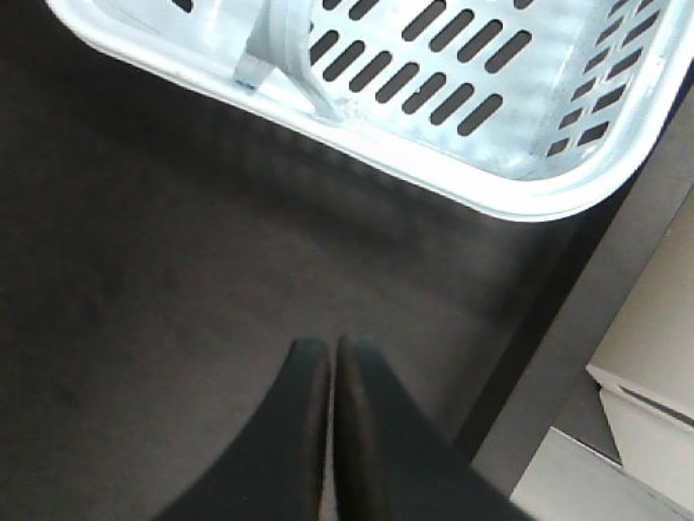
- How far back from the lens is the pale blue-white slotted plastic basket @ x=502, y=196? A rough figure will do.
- 0.26 m
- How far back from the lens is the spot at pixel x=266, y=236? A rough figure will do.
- 0.41 m
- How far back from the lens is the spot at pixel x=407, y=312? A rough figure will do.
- 0.40 m
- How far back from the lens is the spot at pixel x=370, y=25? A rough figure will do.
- 0.39 m
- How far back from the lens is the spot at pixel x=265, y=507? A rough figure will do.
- 0.07 m
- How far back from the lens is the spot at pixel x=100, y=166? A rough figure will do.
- 0.42 m
